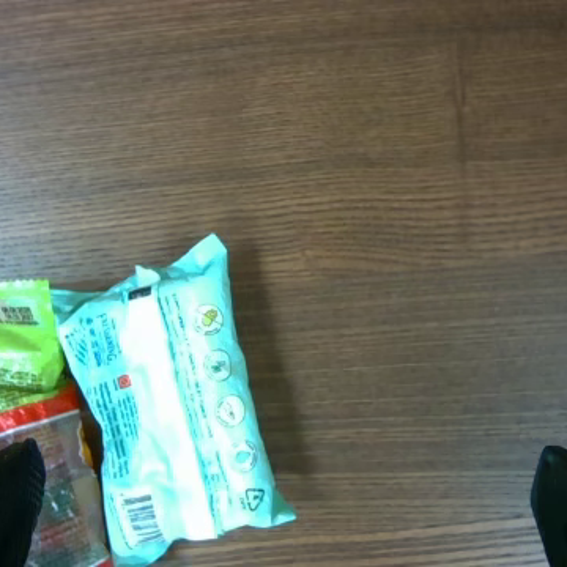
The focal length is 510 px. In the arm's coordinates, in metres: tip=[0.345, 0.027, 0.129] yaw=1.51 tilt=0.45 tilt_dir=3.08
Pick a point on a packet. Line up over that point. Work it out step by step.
Packet: pixel (147, 336)
Going straight down, the gripper lands at: (289, 365)
Error right in the picture ≈ -0.058 m
Error up in the picture ≈ 0.016 m
Picture right, in the arm's axes = (cos(yaw), sin(yaw)) = (cos(1.51), sin(1.51)) = (0.061, 0.998)
Picture up, in the arm's axes = (-sin(yaw), cos(yaw)) = (-0.998, 0.061)
Move = error right × picture right + error up × picture up = -0.058 × (0.061, 0.998) + 0.016 × (-0.998, 0.061) = (-0.020, -0.057) m
New position = tip + move = (0.345, 0.027) + (-0.020, -0.057) = (0.325, -0.030) m
Distance to move = √((-0.020)² + (-0.057)²) = 0.060 m
Lined up already (within 0.02 m)? 0.060 ≥ 0.02, so no
